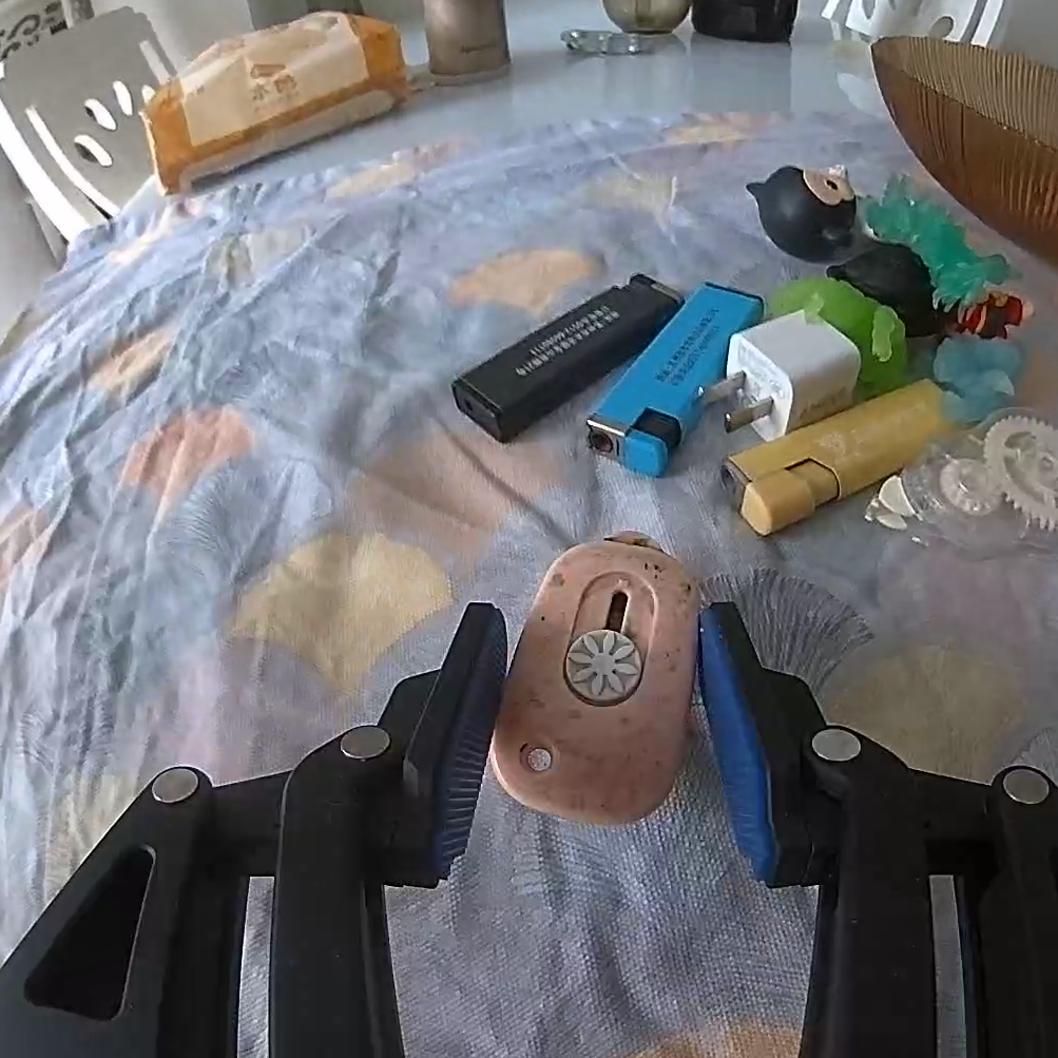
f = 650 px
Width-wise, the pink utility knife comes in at 3 centimeters.
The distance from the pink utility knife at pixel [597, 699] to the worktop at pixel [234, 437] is 15 centimeters.
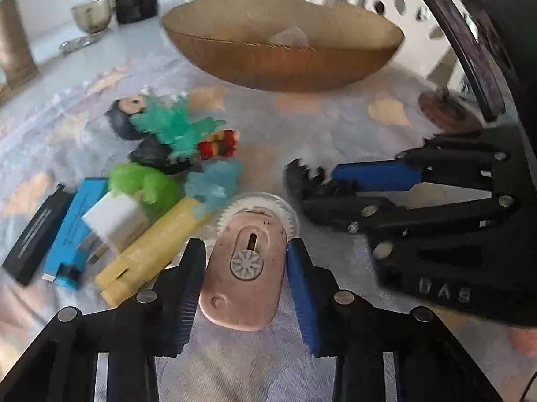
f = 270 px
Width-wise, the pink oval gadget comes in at 3 centimeters.
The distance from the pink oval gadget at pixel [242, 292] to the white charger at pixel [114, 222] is 8 centimeters.
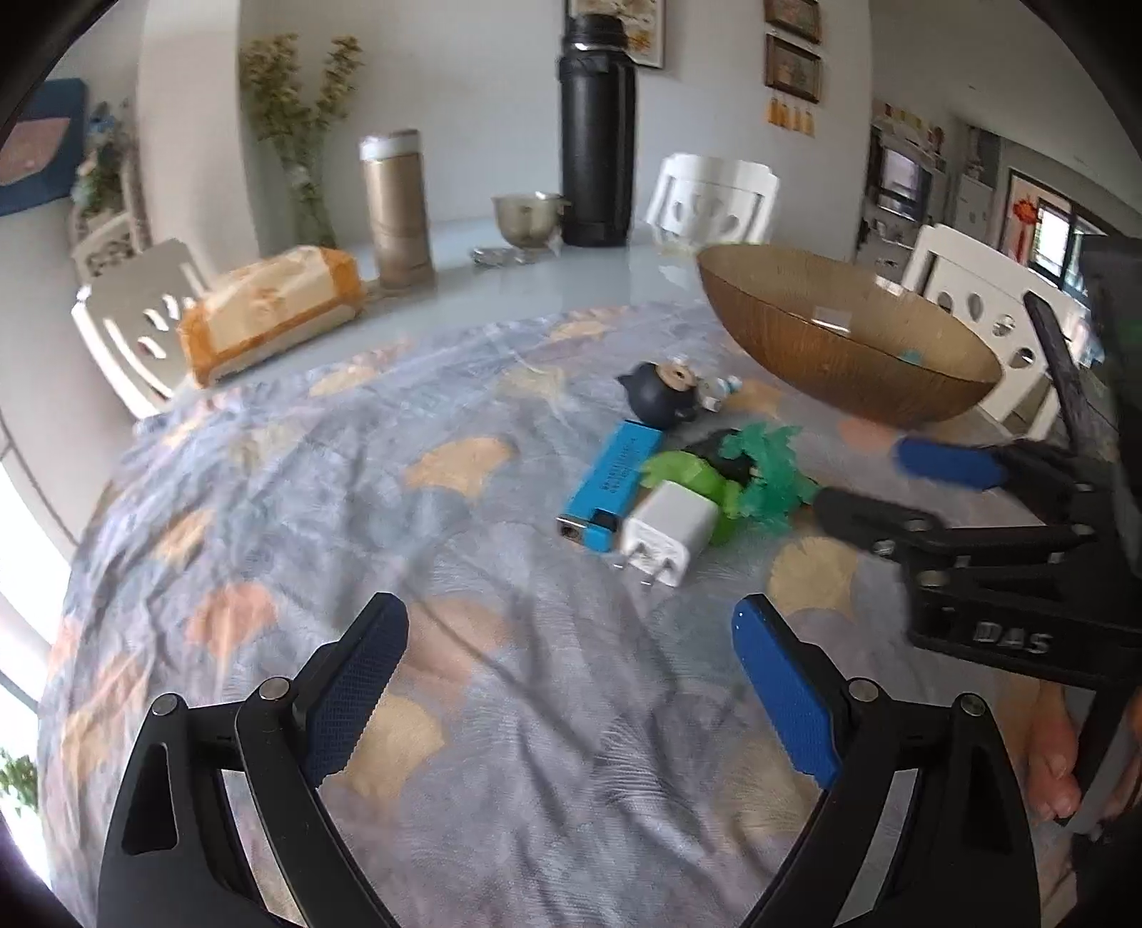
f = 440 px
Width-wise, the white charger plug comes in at 3 centimeters.
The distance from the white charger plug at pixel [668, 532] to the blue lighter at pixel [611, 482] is 5 centimeters.
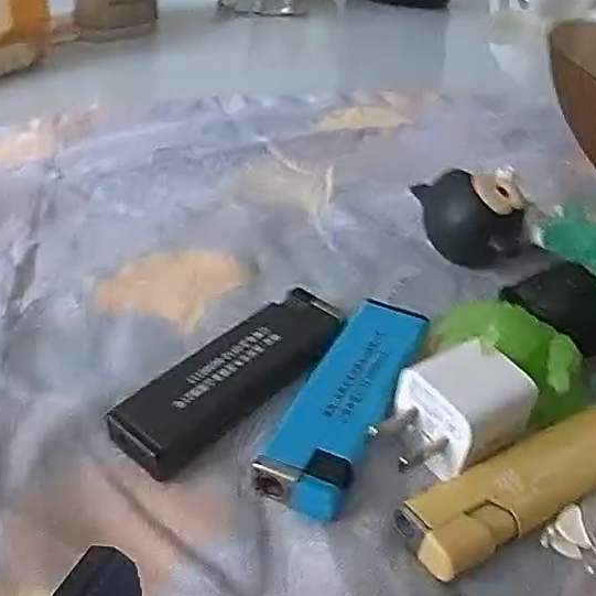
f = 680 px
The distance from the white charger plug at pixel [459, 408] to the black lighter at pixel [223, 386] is 7 centimeters.
